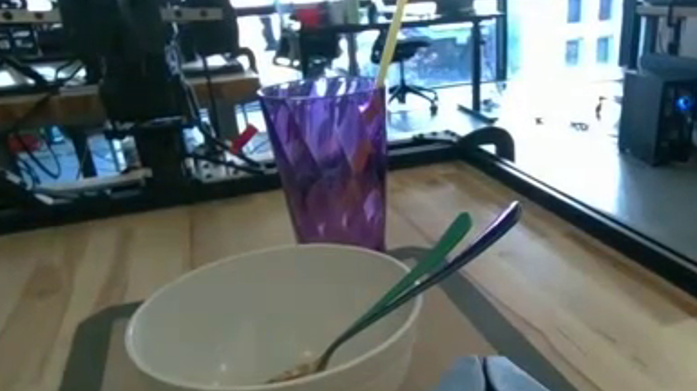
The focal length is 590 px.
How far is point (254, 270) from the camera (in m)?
0.361
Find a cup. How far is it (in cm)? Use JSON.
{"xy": [324, 113], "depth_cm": 38.4}
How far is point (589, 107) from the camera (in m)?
4.245
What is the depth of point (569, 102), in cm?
439.0
